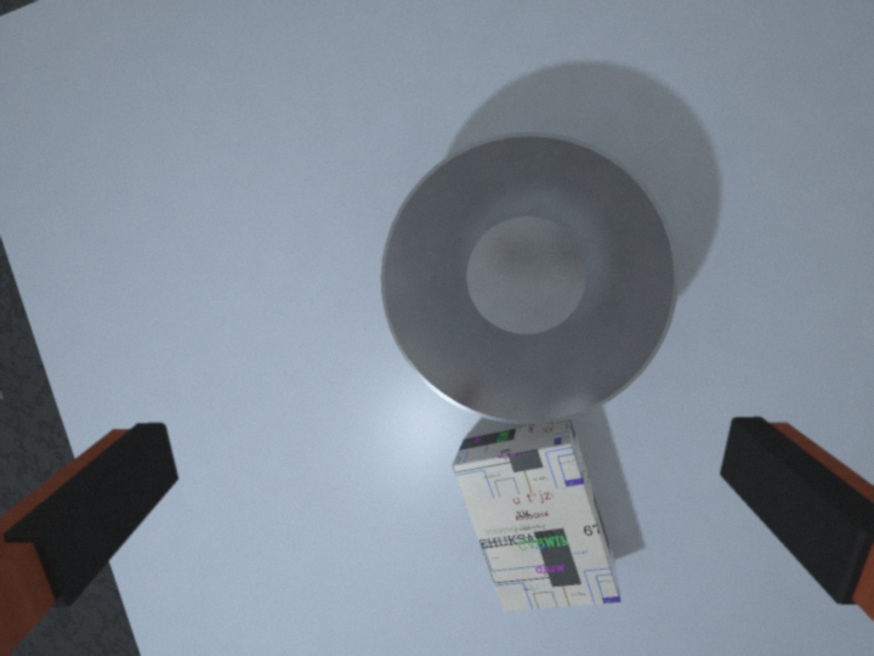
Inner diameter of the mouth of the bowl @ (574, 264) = 17 cm
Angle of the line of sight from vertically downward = 20°
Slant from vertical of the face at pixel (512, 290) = 90°
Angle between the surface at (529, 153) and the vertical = 36°
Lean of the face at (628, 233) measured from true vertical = 37°
